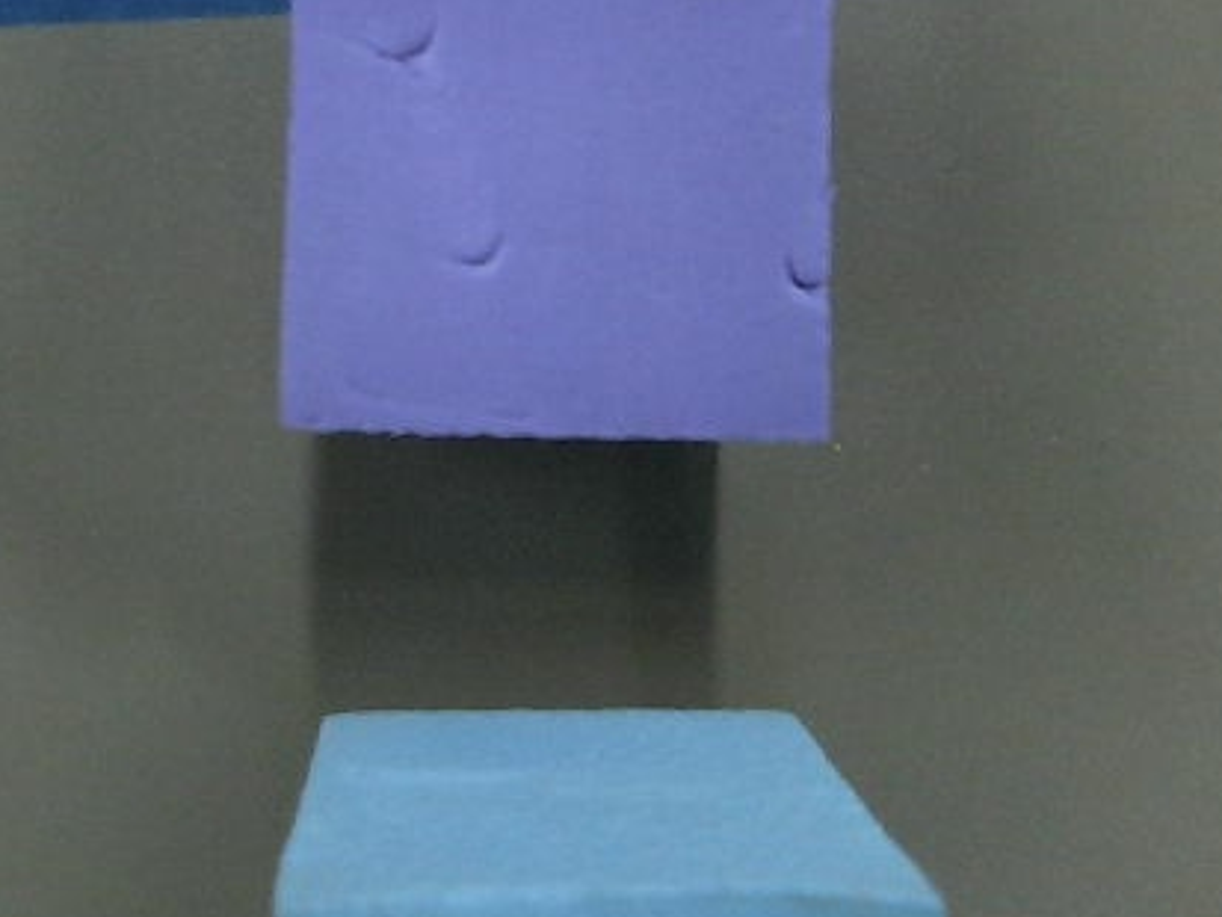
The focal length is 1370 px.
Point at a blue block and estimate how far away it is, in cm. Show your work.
Pixel: (611, 844)
Edges: (288, 847), (895, 847)
Apparent size = 895 − 288 = 607 px
Real size ≈ 5.9 cm
Distance = focal length × real size / apparent size = 1370 × 5.9 / 607 = 13.3 cm
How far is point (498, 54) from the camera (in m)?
0.151
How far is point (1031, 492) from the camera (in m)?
0.209
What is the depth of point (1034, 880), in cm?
20.7
